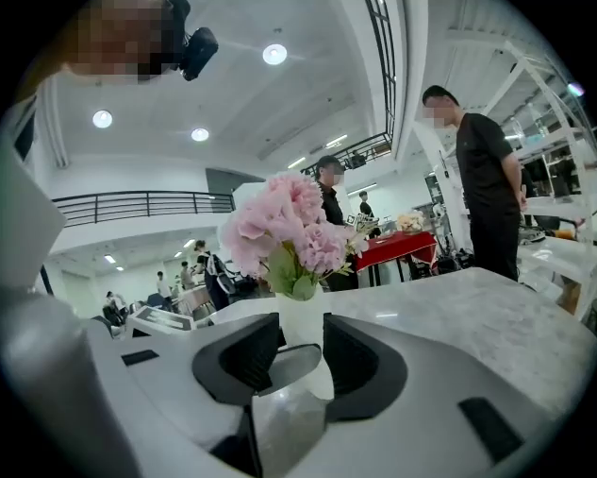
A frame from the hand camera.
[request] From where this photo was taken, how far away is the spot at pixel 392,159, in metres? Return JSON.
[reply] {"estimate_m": 3.744}
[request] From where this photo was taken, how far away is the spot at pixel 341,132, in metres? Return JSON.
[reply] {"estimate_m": 6.255}
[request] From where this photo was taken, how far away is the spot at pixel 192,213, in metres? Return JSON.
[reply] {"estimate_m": 4.047}
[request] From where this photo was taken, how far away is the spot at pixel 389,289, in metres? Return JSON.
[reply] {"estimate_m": 0.431}
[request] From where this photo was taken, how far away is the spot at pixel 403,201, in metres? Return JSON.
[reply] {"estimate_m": 4.516}
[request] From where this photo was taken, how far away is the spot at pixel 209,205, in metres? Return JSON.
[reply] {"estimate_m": 4.604}
